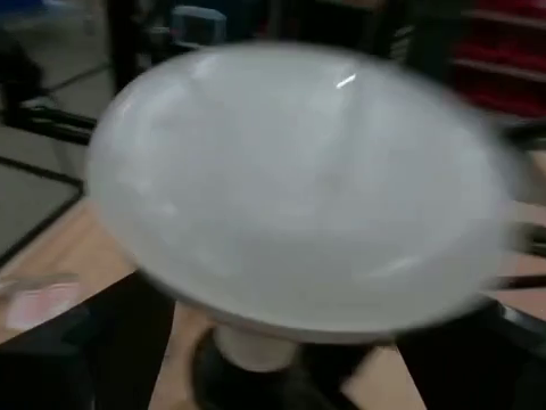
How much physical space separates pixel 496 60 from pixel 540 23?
12.44 inches

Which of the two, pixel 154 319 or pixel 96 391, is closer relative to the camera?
pixel 96 391

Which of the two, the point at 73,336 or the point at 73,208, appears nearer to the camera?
the point at 73,336

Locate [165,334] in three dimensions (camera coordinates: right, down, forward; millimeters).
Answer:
(-27, 33, 91)

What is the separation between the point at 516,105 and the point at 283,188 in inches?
136.27

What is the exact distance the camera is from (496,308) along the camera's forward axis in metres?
0.08

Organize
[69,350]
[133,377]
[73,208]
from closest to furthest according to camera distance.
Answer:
[69,350] < [133,377] < [73,208]

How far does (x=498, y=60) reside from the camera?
9.259 feet

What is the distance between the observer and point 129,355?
7.0 centimetres

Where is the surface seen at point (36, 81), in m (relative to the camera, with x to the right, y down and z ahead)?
(-0.438, -0.229, 0.644)

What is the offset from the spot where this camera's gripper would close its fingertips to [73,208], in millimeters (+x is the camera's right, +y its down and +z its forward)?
(-301, -13, 415)

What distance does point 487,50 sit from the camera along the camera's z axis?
282.9 centimetres

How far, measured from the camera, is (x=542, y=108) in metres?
2.87

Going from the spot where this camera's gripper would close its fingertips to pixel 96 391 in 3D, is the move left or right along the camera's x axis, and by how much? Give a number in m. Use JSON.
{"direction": "left", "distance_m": 0.031}

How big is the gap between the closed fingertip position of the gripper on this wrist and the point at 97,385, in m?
0.06

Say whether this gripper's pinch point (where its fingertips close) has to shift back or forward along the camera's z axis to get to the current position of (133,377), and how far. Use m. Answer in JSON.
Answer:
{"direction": "back", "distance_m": 0.037}

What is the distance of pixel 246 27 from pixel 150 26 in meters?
1.91

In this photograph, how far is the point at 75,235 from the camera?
482mm

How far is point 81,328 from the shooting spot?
0.195 ft

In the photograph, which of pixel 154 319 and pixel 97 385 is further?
pixel 154 319

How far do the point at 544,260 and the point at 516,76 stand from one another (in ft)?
9.32

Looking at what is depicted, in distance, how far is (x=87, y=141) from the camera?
67.3cm

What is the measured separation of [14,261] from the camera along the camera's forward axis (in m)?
0.43

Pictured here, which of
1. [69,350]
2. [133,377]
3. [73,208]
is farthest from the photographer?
[73,208]

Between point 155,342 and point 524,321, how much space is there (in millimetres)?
76

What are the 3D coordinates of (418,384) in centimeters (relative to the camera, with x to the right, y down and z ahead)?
(3.4, 4.2, 8.9)
